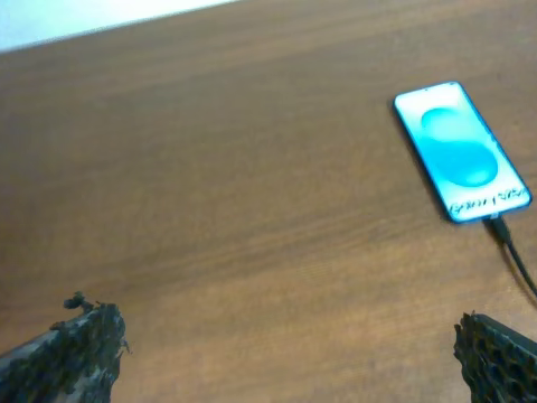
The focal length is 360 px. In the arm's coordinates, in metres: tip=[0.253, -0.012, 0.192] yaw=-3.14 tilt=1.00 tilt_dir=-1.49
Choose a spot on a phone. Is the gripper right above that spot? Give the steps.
Phone: at (479, 184)
Going straight down, the gripper lands at: (328, 388)
Gap right in the picture ≈ 0.144 m
Gap up in the picture ≈ 0.167 m
Picture right, in the arm's axes = (cos(yaw), sin(yaw)) = (cos(-3.14), sin(-3.14)) = (-1.000, -0.002)
Picture up, in the arm's axes = (-sin(yaw), cos(yaw)) = (0.002, -1.000)
Move = gap right × picture right + gap up × picture up = 0.144 × (-1.000, -0.002) + 0.167 × (0.002, -1.000) = (-0.144, -0.167) m
Target = tip + move = (0.253, -0.012) + (-0.144, -0.167) = (0.109, -0.179) m
Length of the move = √((-0.144)² + (-0.167)²) = 0.221 m
Lined up (within 0.02 m)? 0.221 ≥ 0.02, so no
